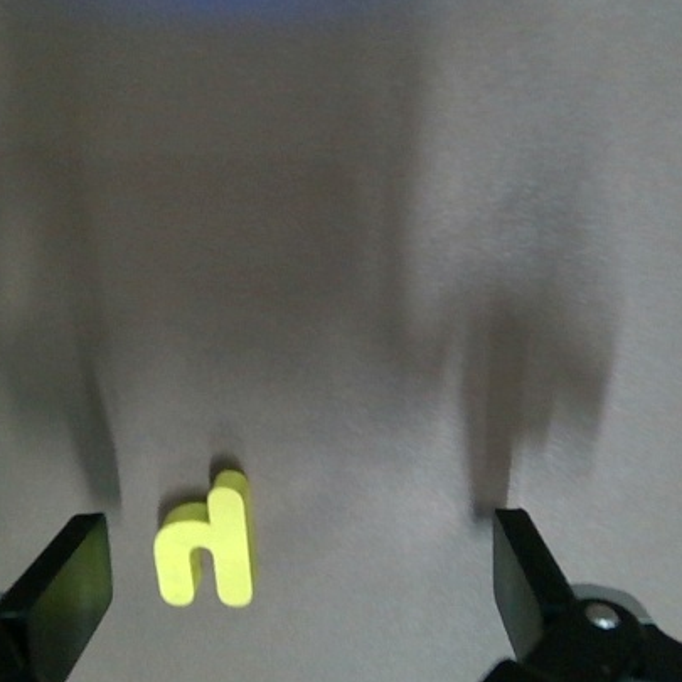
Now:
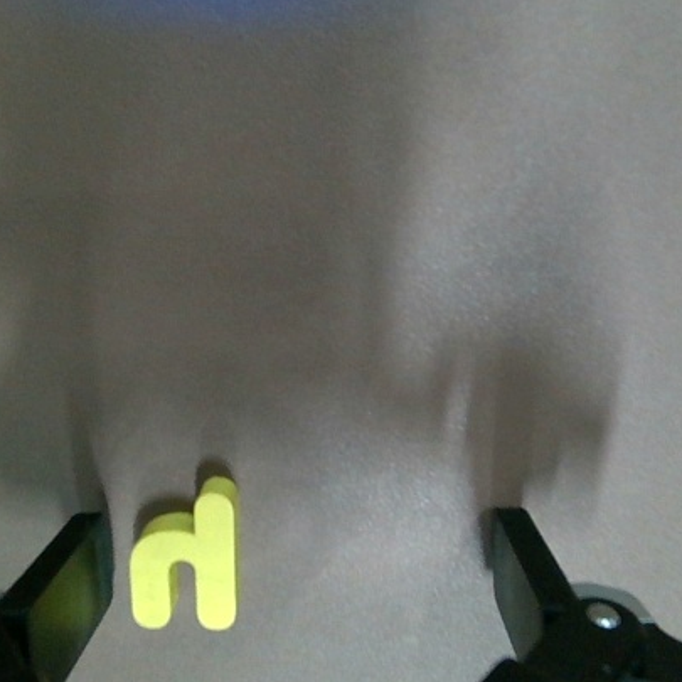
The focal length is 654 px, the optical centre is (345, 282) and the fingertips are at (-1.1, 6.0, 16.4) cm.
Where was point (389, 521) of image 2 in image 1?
[390, 507]
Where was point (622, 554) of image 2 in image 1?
[613, 534]
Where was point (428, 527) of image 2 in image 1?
[427, 512]
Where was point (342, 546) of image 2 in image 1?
[348, 530]
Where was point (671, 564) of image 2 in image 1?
[662, 546]
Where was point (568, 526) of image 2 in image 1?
[561, 508]
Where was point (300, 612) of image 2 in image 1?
[313, 588]
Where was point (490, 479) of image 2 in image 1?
[485, 459]
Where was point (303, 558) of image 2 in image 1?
[313, 540]
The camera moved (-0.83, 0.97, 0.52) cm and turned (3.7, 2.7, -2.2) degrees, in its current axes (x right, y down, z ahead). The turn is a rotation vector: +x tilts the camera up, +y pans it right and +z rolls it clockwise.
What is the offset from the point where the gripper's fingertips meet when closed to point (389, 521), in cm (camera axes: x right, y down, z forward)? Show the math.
Match in image 1: (390, 507)
Lens distortion: small
With the camera's turn undone = (390, 507) rotated by (-3.7, -2.7, 2.2) degrees = (350, 556)
Parallax in x = 350 − 389 = -39 px
Pixels from centre = 350 − 345 = 5 px
Depth = (focal length × move right − pixels from centre × move ahead) ÷ parallax = (654 × (-0.83) − 5 × 0.52) ÷ (-39) = (-542.82 − 2.6) ÷ (-39) = -545.42 ÷ (-39) = 14.0 cm
Right of the camera = (x − centre x) × depth ÷ focal length = (389 − 345) × 14.0 ÷ 654 = 0.9 cm
Down from the camera = (y − centre y) × depth ÷ focal length = (521 − 282) × 14.0 ÷ 654 = 5.1 cm
From the fingertips = (right, down, depth) − fingertips = (0.9, 5.1, 14.0) − (-1.1, 6.0, 16.4) = (2.0, -0.9, -2.4) cm
Between the fingers? maybe
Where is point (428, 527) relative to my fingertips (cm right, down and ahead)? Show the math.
Match in image 1: (427, 512)
Lens distortion: small
With the camera's turn undone = (427, 512) rotated by (-3.7, -2.7, 2.2) degrees = (388, 562)
Parallax in x = 388 − 428 = -40 px
Pixels from centre = 388 − 345 = 43 px
Depth = (focal length × move right − pixels from centre × move ahead) ÷ parallax = (654 × (-0.83) − 43 × 0.52) ÷ (-40) = (-542.82 − 22.36) ÷ (-40) = -565.18 ÷ (-40) = 14.1 cm
Right of the camera = (x − centre x) × depth ÷ focal length = (428 − 345) × 14.1 ÷ 654 = 1.8 cm
Down from the camera = (y − centre y) × depth ÷ focal length = (527 − 282) × 14.1 ÷ 654 = 5.3 cm
From the fingertips = (right, down, depth) − fingertips = (1.8, 5.3, 14.1) − (-1.1, 6.0, 16.4) = (2.9, -0.7, -2.3) cm
Between the fingers? maybe
